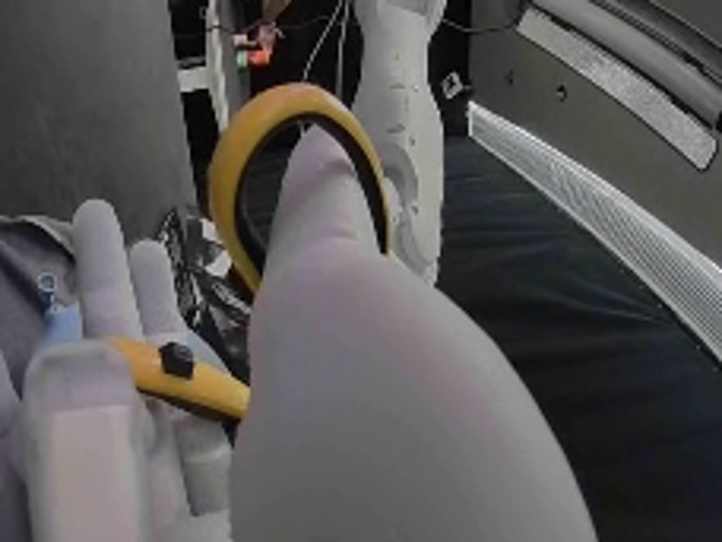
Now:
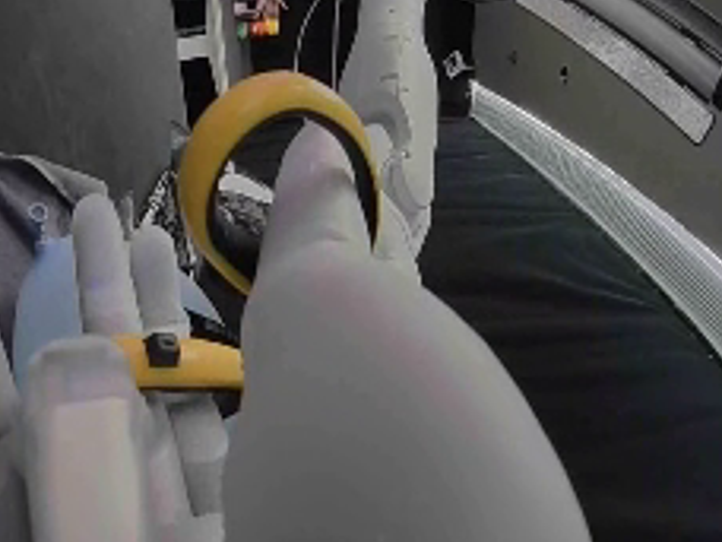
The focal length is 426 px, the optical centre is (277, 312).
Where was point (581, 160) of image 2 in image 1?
[580, 176]
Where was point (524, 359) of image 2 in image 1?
[531, 383]
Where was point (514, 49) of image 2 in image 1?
[511, 68]
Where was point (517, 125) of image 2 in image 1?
[516, 144]
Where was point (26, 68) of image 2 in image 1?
[31, 123]
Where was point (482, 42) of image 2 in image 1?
[479, 63]
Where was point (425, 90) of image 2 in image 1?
[431, 137]
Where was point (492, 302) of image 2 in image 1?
[497, 326]
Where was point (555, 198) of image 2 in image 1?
[557, 216]
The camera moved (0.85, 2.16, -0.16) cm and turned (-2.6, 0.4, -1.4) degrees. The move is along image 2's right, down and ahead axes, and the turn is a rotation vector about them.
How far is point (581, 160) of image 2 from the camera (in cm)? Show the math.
Same point in image 1: (580, 176)
Lens distortion: too large to triangulate
Estimated depth ≈ 169.0 cm
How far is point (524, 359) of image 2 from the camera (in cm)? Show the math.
Same point in image 1: (531, 383)
Lens distortion: too large to triangulate
Estimated depth ≈ 114.6 cm
